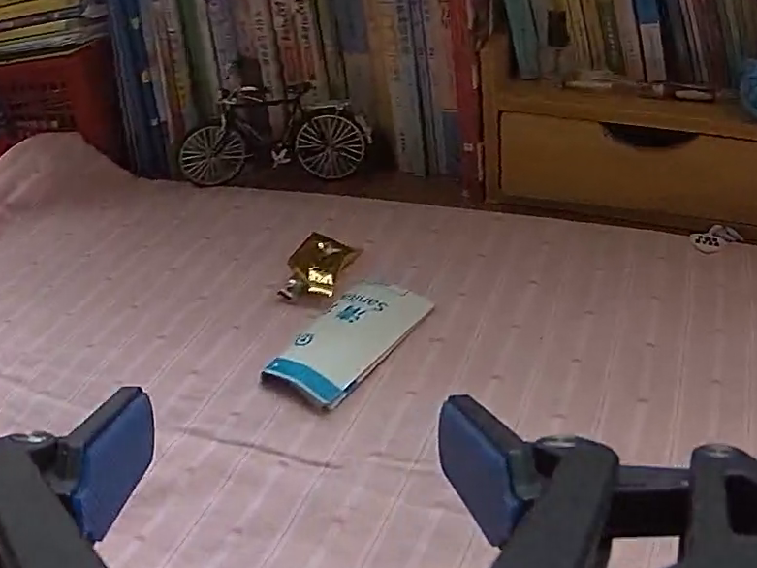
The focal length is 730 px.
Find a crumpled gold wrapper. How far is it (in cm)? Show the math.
Location: (321, 261)
Edge pixels: (300, 298), (333, 238)
Apparent size = √((333 − 300)² + (298 − 238)²) = 68 px
Physical size ≈ 5.0 cm
Distance = focal length × physical size / apparent size = 730 × 5.0 / 68 = 53.7 cm
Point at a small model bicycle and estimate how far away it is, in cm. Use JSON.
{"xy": [276, 139], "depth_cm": 66.3}
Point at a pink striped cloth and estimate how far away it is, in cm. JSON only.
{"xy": [651, 367], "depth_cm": 38.7}
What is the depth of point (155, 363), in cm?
46.0
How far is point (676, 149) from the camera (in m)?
0.482
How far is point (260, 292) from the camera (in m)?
0.513
